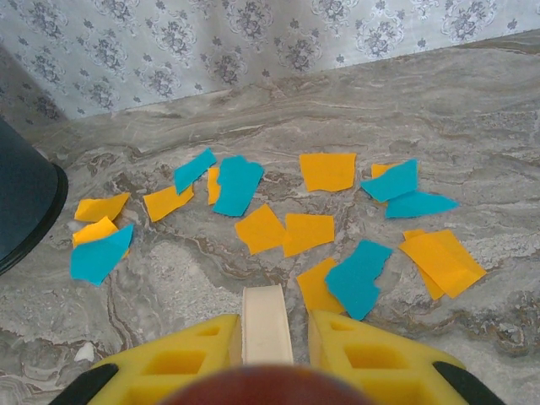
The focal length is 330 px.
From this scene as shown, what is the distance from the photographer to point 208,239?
366 millimetres

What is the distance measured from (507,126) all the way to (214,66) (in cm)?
40.4

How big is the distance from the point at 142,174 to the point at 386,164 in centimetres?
32.6

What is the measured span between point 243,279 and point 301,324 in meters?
0.073

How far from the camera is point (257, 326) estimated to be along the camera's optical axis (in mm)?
97

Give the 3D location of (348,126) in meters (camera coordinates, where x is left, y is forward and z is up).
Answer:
(-0.099, 0.421, 0.097)

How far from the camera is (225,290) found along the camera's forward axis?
1.059 feet

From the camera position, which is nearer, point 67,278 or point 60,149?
point 67,278

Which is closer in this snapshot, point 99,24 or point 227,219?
point 227,219

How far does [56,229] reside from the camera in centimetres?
43.7

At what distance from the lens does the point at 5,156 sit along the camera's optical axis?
1.312 ft

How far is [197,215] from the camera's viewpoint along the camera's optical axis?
15.38 inches

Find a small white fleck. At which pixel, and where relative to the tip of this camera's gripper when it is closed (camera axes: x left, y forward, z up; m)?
(83, 353), offset (0.184, 0.225, -0.111)

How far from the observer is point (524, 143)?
34.2 cm

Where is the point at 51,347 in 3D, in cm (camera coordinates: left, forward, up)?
(22.2, 33.0, -14.6)

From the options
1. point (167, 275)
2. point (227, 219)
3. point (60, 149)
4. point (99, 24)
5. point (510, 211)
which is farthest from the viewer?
point (60, 149)

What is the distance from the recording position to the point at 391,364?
0.070m

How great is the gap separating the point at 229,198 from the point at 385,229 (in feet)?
0.590
